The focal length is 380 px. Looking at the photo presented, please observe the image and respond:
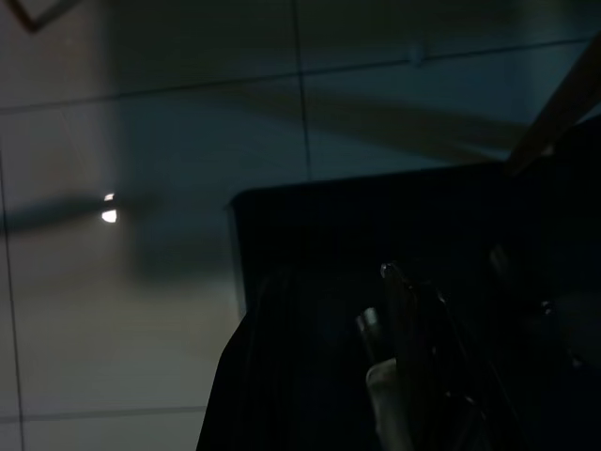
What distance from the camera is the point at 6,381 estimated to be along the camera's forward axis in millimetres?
736

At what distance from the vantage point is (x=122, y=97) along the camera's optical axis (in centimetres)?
75.9

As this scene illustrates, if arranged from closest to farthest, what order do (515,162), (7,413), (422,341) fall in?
(422,341)
(515,162)
(7,413)

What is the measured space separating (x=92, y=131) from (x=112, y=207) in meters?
0.162

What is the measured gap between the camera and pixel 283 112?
71.5 cm

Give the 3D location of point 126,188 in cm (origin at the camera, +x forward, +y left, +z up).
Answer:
(73.8, 34.6, 6.7)

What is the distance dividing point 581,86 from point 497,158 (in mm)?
285

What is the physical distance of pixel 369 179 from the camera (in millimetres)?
694

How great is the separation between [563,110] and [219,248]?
56.1 cm

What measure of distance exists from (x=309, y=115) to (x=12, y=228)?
0.627m

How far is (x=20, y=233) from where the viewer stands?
2.455ft

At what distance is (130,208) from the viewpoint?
2.406 ft

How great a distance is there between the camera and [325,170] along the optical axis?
2.302 feet

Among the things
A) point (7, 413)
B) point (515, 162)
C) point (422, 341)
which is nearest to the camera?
point (422, 341)

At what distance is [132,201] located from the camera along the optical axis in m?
0.733

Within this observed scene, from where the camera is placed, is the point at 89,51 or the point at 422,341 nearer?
the point at 422,341

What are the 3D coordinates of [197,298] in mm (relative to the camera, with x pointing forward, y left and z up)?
(708, 199, -140)

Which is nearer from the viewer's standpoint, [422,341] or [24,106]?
[422,341]

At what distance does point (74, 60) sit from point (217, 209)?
434mm

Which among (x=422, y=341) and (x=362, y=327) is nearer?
(x=422, y=341)

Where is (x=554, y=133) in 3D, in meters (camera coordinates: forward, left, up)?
(0.485, -0.320, 0.114)

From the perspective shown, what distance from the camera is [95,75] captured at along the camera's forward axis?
0.766 m

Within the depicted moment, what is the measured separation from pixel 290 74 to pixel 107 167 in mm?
401
